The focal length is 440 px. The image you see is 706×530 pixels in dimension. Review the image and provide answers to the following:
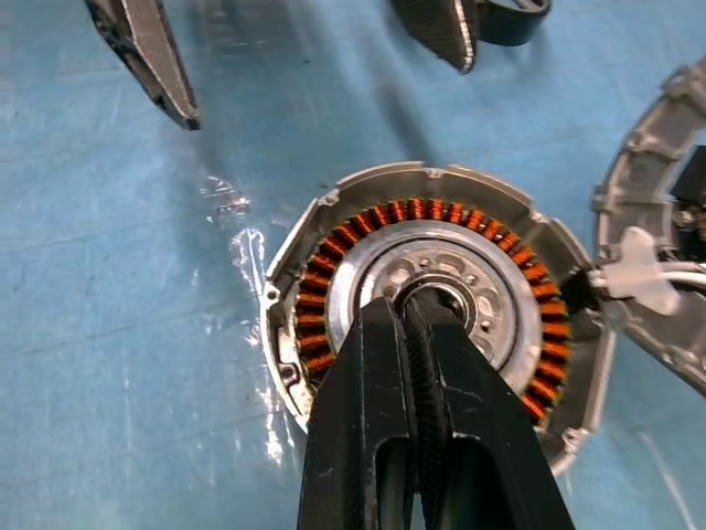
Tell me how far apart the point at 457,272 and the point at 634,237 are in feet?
0.146

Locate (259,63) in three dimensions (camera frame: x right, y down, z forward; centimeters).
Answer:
(-4.0, -9.5, 20.1)

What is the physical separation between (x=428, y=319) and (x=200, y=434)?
0.091 meters

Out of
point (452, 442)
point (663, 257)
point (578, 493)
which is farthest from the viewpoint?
point (578, 493)

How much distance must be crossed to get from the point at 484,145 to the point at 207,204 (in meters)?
0.122

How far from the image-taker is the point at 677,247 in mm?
105

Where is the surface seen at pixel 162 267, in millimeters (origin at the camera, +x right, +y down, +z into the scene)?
(-66, 0, 156)

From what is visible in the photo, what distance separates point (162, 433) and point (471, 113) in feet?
0.595

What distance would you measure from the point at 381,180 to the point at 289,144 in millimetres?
73

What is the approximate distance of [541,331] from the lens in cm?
11.3

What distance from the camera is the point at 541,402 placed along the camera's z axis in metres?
0.110

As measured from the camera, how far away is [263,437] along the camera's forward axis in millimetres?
136

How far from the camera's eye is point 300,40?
0.685 ft

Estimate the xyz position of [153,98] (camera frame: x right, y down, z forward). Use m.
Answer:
(-0.045, -0.039, 0.101)

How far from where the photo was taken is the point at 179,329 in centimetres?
14.7

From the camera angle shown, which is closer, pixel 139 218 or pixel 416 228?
pixel 416 228

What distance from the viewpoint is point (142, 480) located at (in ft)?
0.418

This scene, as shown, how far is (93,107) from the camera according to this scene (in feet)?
0.604

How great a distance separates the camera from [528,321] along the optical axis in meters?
0.115

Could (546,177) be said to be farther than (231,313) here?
Yes

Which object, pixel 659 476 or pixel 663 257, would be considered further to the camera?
pixel 659 476

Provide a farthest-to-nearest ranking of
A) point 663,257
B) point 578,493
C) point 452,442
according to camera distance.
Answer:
point 578,493 > point 663,257 > point 452,442
